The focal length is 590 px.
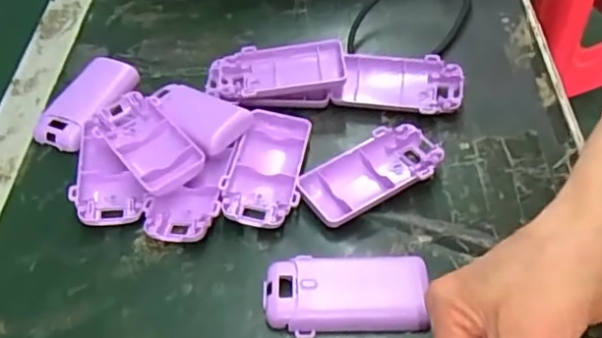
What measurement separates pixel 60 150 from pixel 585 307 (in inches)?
14.04

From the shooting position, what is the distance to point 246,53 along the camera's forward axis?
458mm

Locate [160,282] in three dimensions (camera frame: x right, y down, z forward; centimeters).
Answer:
(-8.7, 7.0, 36.1)

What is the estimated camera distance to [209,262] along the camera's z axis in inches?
14.51

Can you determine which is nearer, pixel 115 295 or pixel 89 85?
pixel 115 295

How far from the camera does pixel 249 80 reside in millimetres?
459

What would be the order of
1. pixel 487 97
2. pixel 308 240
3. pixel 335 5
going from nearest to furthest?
pixel 308 240
pixel 487 97
pixel 335 5

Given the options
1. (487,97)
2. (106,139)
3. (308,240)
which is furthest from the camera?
(487,97)

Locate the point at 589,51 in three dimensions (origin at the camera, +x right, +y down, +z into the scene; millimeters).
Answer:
(630, -258, 1337)

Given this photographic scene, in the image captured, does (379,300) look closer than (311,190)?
Yes

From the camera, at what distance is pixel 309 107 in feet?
1.47

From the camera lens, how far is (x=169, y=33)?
0.53 m

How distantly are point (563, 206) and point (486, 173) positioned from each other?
0.14 metres

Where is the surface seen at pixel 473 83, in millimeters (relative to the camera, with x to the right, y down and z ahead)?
(135, -68, 474)

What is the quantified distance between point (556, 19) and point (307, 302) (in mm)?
1124

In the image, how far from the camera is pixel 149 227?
371 mm

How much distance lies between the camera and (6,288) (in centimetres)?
35.9

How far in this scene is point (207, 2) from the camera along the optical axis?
563 millimetres

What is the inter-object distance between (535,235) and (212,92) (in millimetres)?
267

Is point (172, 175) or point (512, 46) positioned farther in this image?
point (512, 46)

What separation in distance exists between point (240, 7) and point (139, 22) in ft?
0.32

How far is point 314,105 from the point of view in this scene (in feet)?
1.47

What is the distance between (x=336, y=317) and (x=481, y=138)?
0.18 metres
